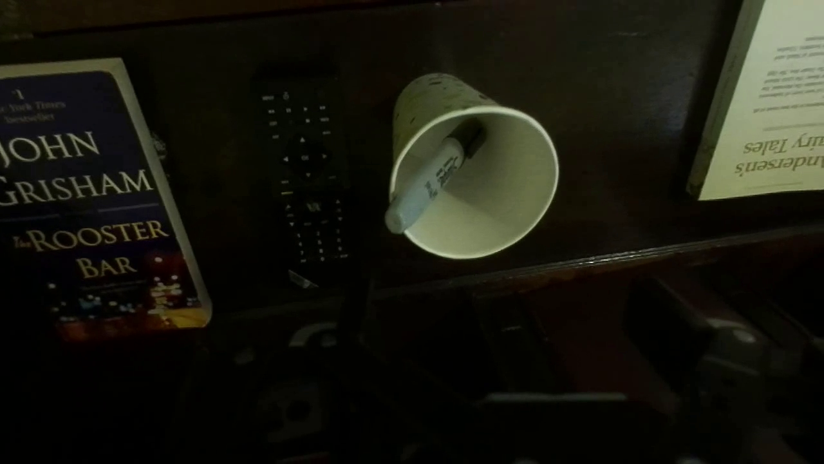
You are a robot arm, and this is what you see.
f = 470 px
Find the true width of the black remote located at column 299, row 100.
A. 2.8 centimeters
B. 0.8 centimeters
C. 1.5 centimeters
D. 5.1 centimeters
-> D.
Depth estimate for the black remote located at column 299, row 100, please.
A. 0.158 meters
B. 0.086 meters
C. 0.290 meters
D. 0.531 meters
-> C.
